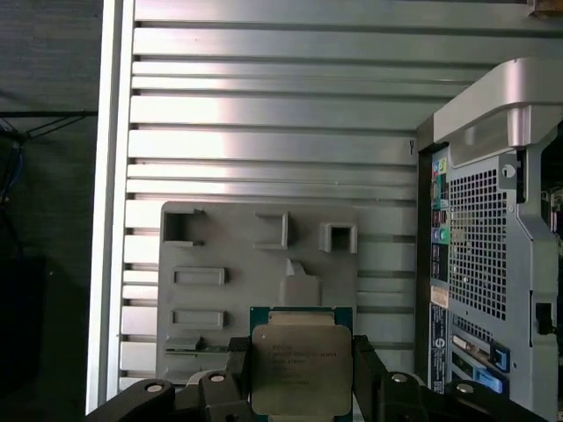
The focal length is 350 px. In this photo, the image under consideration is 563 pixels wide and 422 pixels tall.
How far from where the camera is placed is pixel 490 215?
0.269 m

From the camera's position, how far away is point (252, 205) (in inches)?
15.23

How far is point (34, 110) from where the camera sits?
128.1 cm

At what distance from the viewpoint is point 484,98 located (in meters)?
0.251

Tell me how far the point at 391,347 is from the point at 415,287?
0.075 metres

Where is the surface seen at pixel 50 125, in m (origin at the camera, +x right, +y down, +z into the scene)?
(-0.780, -0.305, 1.176)

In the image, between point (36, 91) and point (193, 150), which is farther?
point (36, 91)

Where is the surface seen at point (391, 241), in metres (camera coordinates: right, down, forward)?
(0.126, 0.030, 0.391)

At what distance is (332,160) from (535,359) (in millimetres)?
255

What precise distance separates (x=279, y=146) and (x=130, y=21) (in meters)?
0.227

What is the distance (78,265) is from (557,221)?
1.347 meters

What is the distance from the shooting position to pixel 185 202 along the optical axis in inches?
15.15

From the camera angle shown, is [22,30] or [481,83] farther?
[22,30]

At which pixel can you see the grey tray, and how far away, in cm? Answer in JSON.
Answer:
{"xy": [220, 255], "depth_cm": 38.4}

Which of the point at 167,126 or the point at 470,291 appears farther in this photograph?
the point at 167,126

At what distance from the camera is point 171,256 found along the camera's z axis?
38.5 cm

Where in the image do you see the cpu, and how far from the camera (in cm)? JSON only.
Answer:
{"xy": [302, 368], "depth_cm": 14.8}

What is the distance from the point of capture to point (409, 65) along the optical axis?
0.397 meters

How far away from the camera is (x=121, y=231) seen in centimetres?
39.3
